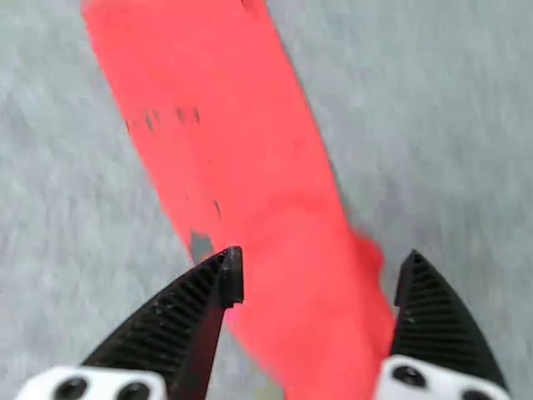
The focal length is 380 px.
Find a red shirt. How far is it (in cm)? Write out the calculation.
Position in the image: (225, 150)
Endpoints: (172, 224), (326, 152)
Span in the image = sqrt((326 - 172)^2 + (224 - 152)^2) = 170 px
Real span: about 13.0 cm
Depth = focal length * real span / span in the image = 380 * 13.0 / 170 = 29.1 cm
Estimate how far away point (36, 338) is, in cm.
27.3
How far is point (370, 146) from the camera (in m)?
0.296
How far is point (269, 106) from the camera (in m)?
0.296
